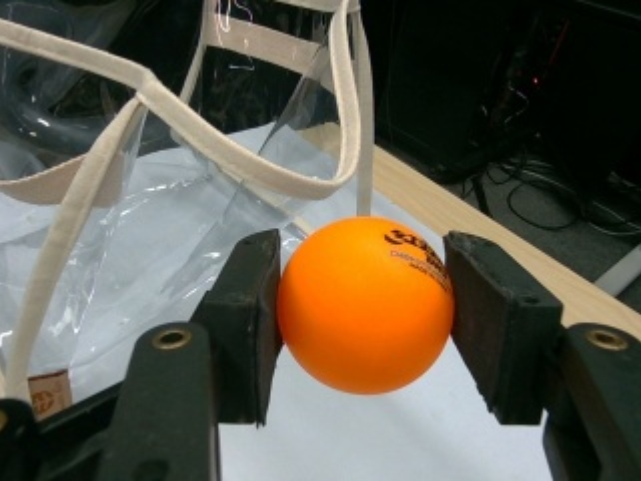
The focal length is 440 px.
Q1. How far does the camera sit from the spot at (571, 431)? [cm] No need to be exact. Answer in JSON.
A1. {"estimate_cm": 7}

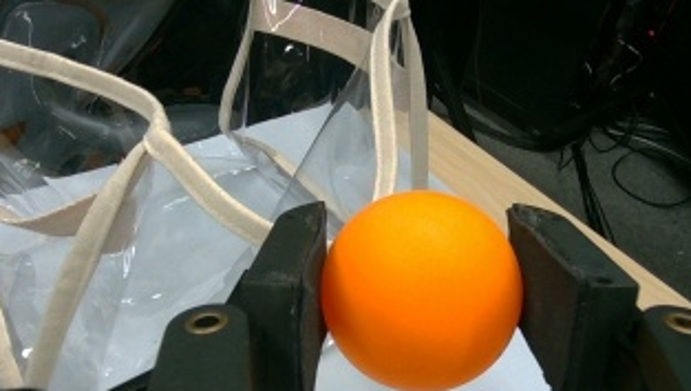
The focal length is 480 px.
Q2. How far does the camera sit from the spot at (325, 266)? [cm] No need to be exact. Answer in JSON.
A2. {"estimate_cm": 9}

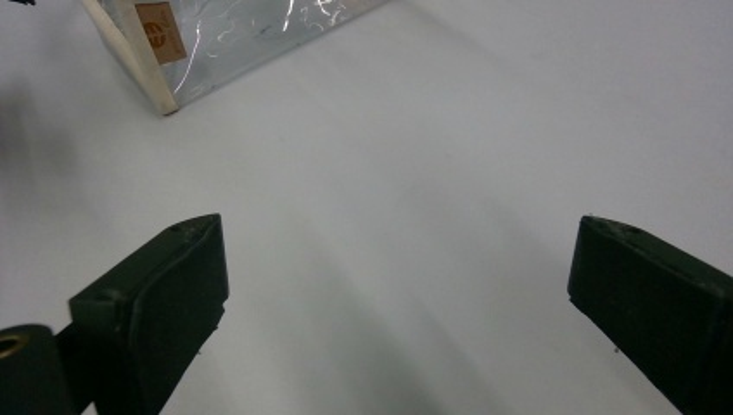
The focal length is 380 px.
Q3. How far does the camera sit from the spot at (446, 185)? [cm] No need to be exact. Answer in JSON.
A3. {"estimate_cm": 18}

